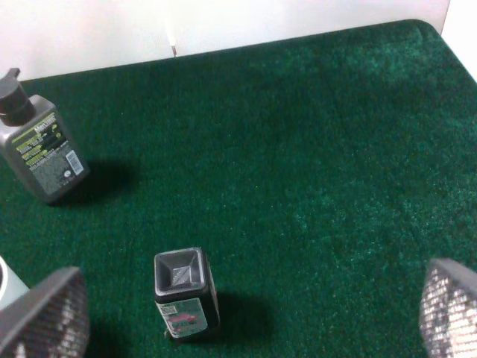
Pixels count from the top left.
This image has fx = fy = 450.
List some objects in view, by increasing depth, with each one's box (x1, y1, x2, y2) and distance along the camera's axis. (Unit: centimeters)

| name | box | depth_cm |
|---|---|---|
| white cylindrical object | [0, 257, 28, 310] | 32.6 |
| gray pump bottle | [0, 69, 89, 204] | 45.5 |

